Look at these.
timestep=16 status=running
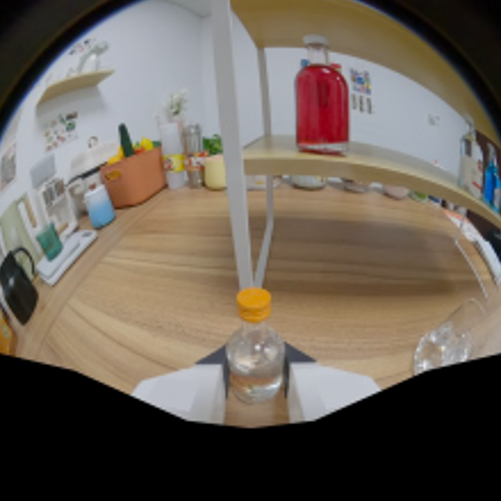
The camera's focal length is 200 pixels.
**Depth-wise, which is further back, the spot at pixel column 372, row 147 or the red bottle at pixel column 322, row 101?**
spot at pixel column 372, row 147

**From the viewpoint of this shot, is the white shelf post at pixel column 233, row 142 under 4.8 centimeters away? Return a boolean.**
false

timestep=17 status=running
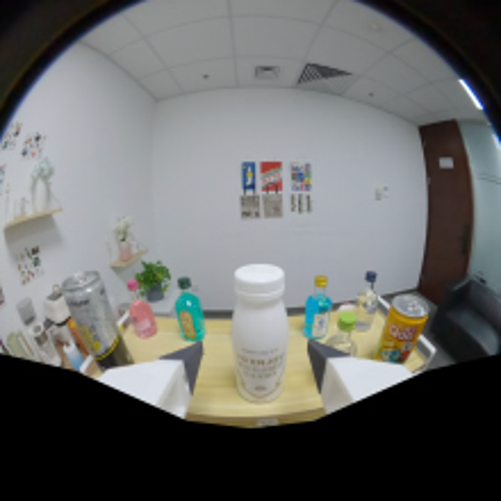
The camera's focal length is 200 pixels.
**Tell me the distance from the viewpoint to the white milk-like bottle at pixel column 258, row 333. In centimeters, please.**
14.4

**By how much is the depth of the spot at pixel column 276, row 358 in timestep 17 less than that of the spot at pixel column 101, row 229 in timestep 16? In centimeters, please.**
27.2

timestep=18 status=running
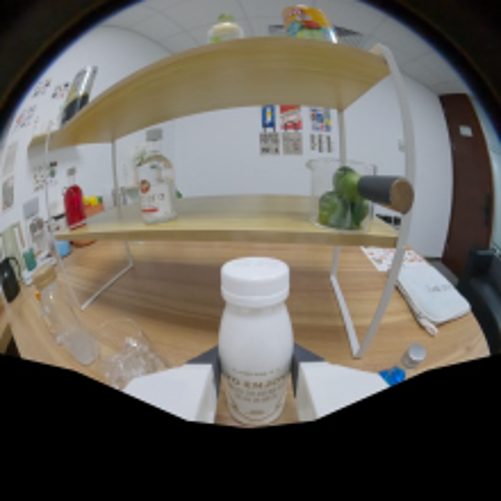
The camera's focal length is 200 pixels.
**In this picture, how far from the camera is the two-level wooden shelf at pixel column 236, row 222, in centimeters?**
17.3

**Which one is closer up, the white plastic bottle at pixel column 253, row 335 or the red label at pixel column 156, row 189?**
white plastic bottle

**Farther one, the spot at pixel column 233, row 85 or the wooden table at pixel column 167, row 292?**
wooden table at pixel column 167, row 292

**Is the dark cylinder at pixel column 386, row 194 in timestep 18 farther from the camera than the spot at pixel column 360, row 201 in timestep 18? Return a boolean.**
false

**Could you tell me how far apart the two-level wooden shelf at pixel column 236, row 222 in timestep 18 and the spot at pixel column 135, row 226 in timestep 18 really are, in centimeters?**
10.7

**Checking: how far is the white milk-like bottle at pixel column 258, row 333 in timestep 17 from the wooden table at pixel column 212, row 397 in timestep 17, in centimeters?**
11.8

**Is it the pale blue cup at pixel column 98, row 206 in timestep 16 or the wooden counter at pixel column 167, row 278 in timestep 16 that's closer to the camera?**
wooden counter

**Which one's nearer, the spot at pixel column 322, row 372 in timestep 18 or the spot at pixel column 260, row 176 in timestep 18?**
spot at pixel column 322, row 372 in timestep 18

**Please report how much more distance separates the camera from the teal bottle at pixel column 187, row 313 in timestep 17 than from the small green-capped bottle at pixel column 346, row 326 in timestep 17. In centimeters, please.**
10.2

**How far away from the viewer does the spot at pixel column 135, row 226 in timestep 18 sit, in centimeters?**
18.2

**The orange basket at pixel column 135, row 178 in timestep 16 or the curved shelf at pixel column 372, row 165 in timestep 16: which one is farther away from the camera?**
orange basket

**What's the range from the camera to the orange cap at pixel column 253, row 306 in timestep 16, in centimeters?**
8.8

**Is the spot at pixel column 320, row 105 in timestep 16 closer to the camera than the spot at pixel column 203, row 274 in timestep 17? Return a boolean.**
true

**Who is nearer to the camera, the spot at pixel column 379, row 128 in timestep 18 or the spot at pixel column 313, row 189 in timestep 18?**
spot at pixel column 313, row 189 in timestep 18

